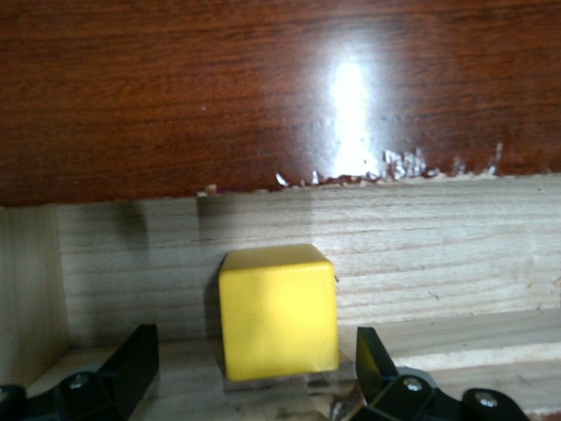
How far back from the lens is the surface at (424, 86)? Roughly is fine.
About 10 cm.
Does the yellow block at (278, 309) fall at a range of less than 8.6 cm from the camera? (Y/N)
N
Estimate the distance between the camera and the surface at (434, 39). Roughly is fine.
It's about 10 cm away.
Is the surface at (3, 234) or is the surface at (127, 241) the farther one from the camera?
The surface at (127, 241) is further away.
